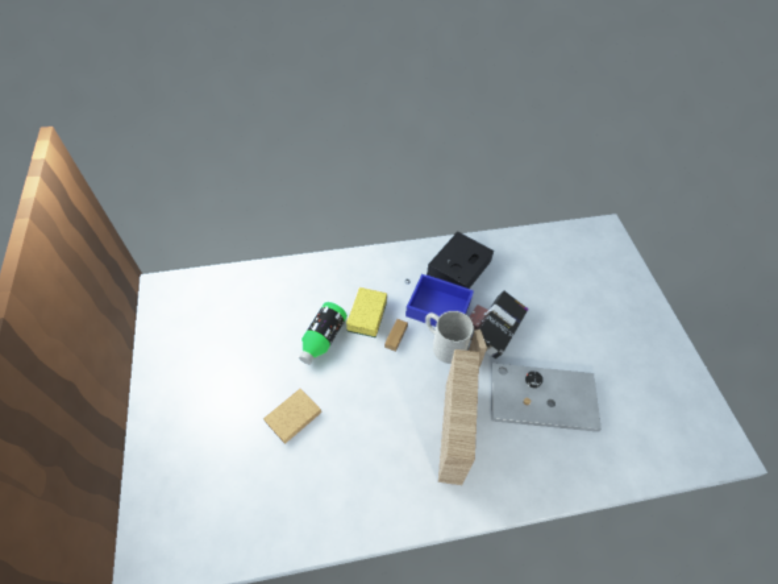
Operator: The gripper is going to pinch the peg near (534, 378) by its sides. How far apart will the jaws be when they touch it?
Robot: 3.6 cm
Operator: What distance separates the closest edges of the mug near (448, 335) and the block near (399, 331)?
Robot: 4.4 cm
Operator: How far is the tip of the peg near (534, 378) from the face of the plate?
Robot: 1.0 cm
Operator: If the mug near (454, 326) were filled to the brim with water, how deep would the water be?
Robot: 8.9 cm
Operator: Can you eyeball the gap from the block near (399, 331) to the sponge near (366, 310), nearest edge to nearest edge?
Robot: 2.8 cm
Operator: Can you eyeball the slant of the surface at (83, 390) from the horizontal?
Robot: 90°
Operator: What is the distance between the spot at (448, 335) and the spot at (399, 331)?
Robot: 11.1 cm
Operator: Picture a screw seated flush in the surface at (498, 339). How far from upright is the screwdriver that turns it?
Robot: 18°
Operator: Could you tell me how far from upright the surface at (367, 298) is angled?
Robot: 90°
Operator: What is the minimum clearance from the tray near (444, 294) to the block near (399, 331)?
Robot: 2.4 cm
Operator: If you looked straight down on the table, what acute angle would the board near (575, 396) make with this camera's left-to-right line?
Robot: 6°
